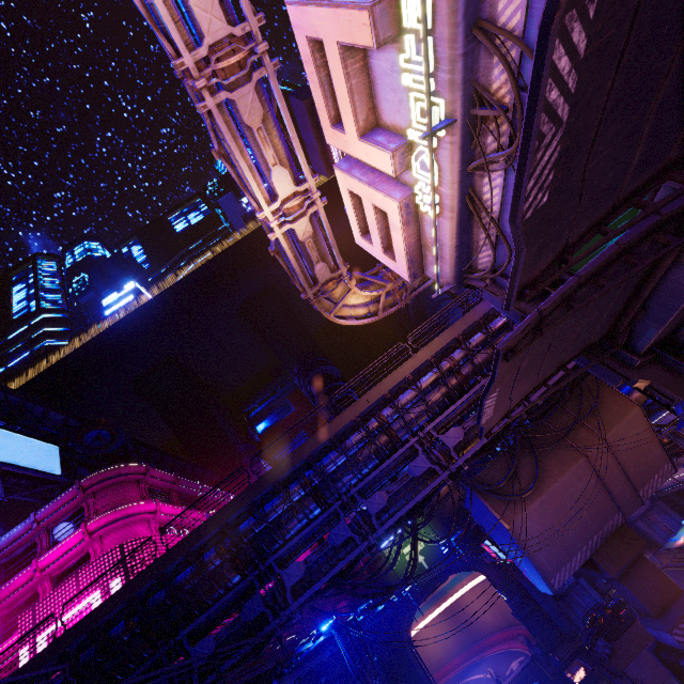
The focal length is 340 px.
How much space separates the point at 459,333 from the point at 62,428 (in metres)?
44.6

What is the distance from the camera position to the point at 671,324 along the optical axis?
721cm

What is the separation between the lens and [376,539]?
16516mm

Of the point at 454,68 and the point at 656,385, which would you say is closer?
the point at 454,68

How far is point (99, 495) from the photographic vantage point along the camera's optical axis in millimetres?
33688

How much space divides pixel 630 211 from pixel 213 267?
2874 inches

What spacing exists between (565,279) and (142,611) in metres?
21.6

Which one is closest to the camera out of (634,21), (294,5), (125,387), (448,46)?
(634,21)

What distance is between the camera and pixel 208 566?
1634cm

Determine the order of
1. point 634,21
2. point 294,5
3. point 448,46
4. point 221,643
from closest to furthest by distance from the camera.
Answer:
point 634,21 → point 448,46 → point 294,5 → point 221,643

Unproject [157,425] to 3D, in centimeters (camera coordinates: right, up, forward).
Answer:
(-4181, -1903, 7756)

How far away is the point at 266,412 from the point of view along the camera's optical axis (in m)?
72.9

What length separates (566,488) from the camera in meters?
18.1

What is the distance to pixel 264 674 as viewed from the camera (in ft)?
33.9

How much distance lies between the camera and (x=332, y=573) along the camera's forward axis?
15.5m

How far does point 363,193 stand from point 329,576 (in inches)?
629

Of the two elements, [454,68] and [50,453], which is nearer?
[454,68]

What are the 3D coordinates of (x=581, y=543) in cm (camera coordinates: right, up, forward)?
(1297, -1089, 1848)

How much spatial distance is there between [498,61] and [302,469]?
56.0ft

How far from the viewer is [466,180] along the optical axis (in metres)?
8.27

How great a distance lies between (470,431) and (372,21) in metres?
16.6

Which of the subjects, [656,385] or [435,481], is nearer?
[656,385]

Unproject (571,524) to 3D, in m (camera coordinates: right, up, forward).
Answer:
(12.25, -9.74, 18.28)
